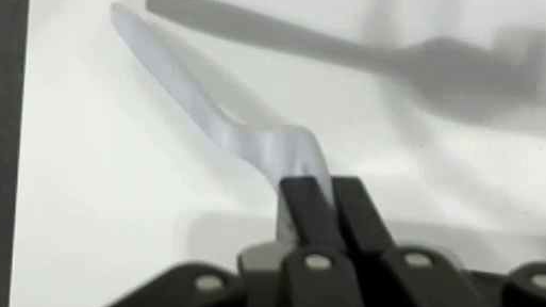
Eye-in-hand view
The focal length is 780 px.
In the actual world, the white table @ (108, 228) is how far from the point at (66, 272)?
About 3.8 cm, straight-line.
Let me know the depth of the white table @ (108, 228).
It's roughly 34.1 cm from the lens.
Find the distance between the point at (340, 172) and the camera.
The camera is 28.9 cm from the point at (340, 172).
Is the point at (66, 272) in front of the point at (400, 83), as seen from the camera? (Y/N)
N.
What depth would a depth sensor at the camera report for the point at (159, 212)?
About 32.7 cm from the camera.
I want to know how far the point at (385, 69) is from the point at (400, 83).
Roughly 0.7 cm.
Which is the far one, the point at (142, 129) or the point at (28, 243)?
The more distant is the point at (28, 243).
